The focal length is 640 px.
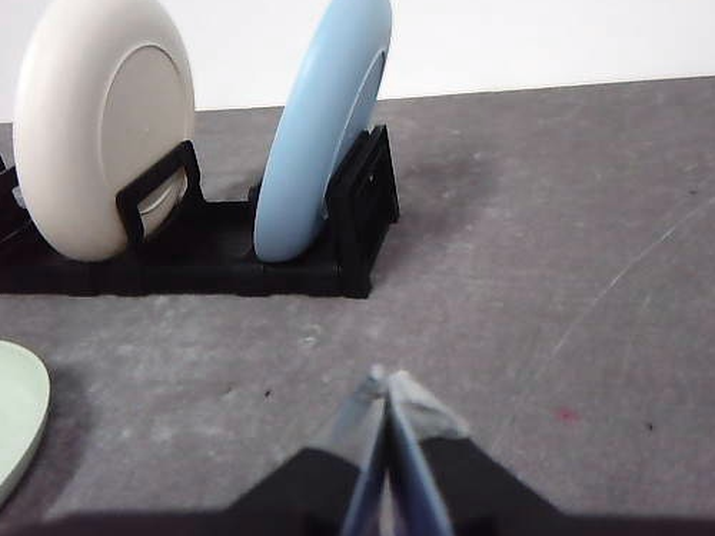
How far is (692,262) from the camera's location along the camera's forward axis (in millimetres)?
395

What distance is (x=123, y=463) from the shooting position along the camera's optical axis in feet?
1.087

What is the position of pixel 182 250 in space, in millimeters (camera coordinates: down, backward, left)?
(-13, -508, 136)

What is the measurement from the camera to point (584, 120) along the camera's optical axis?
62.3 centimetres

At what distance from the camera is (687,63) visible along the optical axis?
27.00 inches

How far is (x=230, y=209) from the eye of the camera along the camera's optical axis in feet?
1.778

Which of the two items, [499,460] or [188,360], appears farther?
[188,360]

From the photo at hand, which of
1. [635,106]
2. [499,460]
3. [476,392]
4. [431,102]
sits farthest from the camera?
[431,102]

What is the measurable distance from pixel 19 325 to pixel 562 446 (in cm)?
37.4

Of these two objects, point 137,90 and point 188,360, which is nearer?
point 188,360

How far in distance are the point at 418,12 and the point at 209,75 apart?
0.277 metres

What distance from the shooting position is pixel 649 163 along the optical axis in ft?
1.710

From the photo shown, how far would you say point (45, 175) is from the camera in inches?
15.42

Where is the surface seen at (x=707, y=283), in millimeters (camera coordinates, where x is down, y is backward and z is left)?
(9, -376, -208)

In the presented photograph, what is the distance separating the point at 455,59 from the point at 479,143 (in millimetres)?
177

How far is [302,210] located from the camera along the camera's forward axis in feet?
1.243

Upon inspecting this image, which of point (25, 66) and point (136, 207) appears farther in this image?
point (136, 207)

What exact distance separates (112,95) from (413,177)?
262 millimetres

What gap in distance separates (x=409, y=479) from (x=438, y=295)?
12.54 inches

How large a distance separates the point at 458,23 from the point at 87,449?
23.23 inches

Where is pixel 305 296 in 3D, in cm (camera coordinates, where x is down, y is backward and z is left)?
(1.9, -43.9, 3.5)

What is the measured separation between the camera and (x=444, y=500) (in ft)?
0.269

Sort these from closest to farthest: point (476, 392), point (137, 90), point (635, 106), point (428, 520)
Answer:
point (428, 520) < point (476, 392) < point (137, 90) < point (635, 106)
